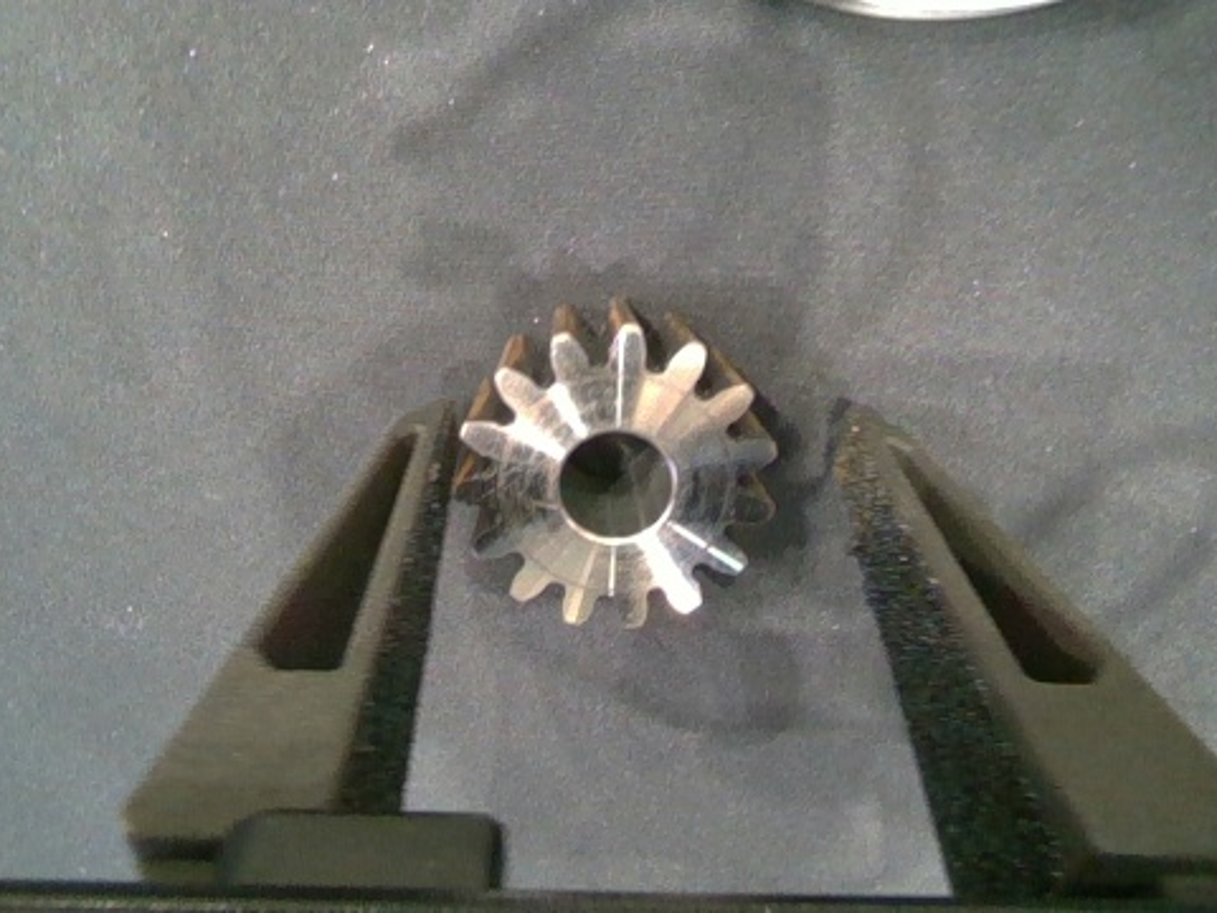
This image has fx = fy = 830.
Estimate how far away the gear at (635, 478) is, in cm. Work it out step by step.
True size ≈ 3.9 cm
Edge pixels: (476, 399), (728, 525)
Size in pixels = √((728 - 476)² + (525 - 399)²) = 282 px
Depth = focal length × true size / size in pixels = 830 × 3.9 / 282 = 11.5 cm
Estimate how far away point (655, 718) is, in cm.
14.7
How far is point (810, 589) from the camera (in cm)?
13.9
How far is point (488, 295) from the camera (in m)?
0.122
